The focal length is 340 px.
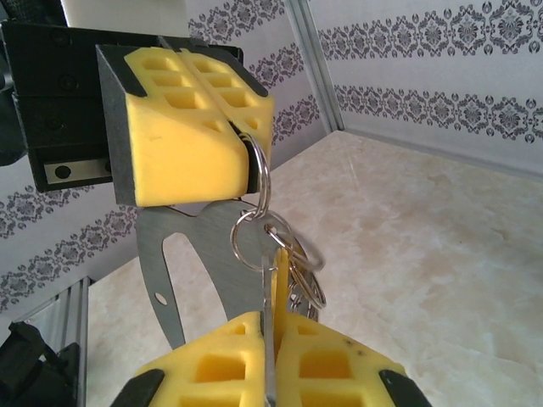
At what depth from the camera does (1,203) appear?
25.43 inches

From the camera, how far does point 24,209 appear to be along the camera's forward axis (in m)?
0.667

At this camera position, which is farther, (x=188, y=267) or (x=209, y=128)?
(x=188, y=267)

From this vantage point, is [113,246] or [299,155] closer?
[113,246]

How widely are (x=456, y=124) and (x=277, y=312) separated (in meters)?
0.626

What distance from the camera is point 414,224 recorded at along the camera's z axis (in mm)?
505

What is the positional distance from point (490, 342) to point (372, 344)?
0.118 metres

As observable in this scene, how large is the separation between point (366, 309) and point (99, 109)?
38.2cm

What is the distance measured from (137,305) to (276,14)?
685 millimetres

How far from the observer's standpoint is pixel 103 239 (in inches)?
29.76

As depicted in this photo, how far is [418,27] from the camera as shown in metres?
0.548

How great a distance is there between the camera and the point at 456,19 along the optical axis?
0.487m

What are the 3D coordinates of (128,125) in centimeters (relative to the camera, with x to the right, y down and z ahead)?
(-4.0, -2.3, 9.3)

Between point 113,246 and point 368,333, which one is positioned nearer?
point 368,333

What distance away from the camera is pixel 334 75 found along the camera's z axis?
0.816 m

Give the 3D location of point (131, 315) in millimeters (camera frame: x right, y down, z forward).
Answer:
(-252, 194, 595)

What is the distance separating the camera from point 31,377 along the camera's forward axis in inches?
17.61
